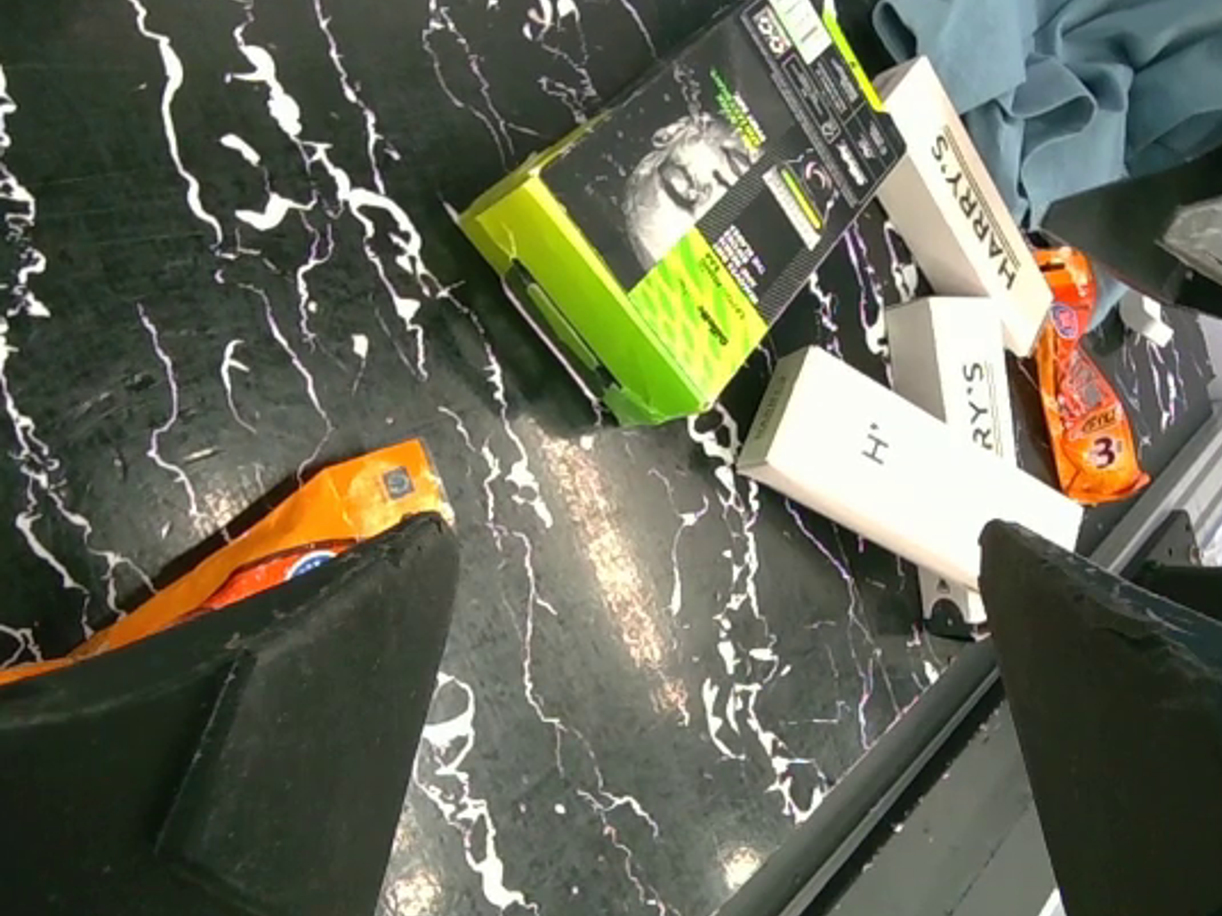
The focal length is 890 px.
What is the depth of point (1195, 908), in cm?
8.3
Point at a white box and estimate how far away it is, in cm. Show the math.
Location: (942, 199)
Endpoints: (877, 79), (1025, 355)
Apparent size = √((1025 − 877)² + (355 − 79)²) = 313 px
Actual size ≈ 17.1 cm
Distance from the camera = focal length × actual size ÷ apparent size = 890 × 17.1 ÷ 313 = 48.6 cm
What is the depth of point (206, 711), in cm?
7.7
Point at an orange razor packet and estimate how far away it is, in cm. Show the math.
Location: (1099, 469)
Endpoints: (1044, 253), (1109, 500)
Apparent size = √((1109 − 1044)² + (500 − 253)²) = 255 px
Actual size ≈ 16.6 cm
Distance from the camera = focal length × actual size ÷ apparent size = 890 × 16.6 ÷ 255 = 57.9 cm
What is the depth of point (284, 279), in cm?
27.4
